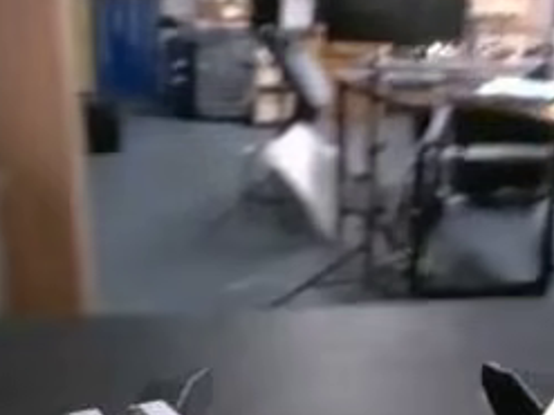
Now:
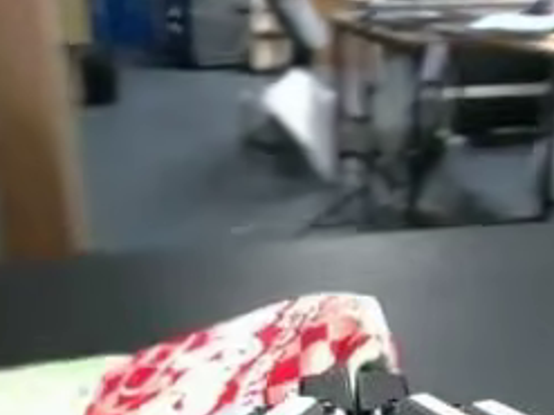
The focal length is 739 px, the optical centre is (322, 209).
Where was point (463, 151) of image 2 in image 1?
[463, 210]
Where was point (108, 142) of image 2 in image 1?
[112, 191]
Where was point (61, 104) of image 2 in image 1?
[73, 155]
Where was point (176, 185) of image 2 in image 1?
[176, 235]
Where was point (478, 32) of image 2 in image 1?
[483, 97]
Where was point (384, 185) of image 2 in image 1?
[386, 244]
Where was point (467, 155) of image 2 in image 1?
[468, 215]
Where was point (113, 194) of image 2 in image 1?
[113, 242]
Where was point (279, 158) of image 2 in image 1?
[279, 212]
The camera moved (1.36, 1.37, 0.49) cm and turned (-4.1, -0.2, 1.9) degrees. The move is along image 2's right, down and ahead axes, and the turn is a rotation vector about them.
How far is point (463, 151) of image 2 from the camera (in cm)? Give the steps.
Same point in image 1: (463, 210)
Lens distortion: small
Corrected for the turn = (463, 210) rotated by (4.1, 0.2, -1.9) degrees = (465, 152)
Shift in x = 465 - 463 = 2 px, too small to triangulate
Depth by eye ≈ 390.1 cm
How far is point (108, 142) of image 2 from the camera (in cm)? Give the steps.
Same point in image 1: (112, 191)
Lens distortion: small
Corrected for the turn = (112, 191) rotated by (4.1, 0.2, -1.9) degrees = (113, 145)
Shift in x = 113 - 108 = 5 px, too small to triangulate
Depth by eye ≈ 418.3 cm
